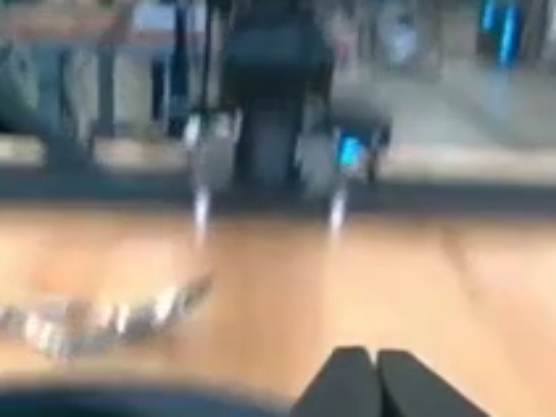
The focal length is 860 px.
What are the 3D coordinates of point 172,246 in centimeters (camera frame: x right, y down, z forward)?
(-8.1, 3.0, 66.6)

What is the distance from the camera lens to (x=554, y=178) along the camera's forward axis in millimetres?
766

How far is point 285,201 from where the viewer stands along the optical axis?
0.71 m

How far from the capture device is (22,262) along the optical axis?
0.63 m

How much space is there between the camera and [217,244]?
675 mm

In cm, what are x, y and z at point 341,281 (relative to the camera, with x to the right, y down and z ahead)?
(4.5, 5.1, 60.4)

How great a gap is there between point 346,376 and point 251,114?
0.59 m

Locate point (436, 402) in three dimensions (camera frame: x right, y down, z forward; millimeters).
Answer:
(16, 20, 87)

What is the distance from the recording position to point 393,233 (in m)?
0.70

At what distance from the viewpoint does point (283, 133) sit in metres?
0.69

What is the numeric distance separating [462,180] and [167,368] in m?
0.38

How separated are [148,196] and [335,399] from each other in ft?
2.18

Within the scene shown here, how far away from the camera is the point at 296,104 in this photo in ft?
2.23

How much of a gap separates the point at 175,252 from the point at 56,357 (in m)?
0.17

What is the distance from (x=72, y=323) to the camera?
53.1cm

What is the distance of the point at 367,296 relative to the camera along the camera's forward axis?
1.896ft
